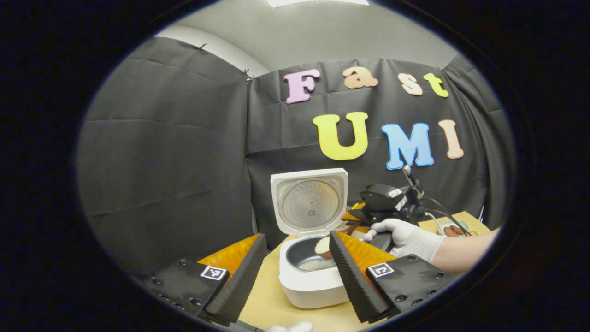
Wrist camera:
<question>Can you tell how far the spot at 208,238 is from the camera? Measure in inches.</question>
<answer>26.1 inches</answer>
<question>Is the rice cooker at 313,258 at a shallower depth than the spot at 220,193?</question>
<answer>Yes</answer>
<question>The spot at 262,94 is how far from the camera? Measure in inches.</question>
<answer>41.4 inches</answer>
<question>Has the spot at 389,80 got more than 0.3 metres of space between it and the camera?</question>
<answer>Yes</answer>
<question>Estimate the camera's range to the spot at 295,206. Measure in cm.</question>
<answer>49.2 centimetres</answer>
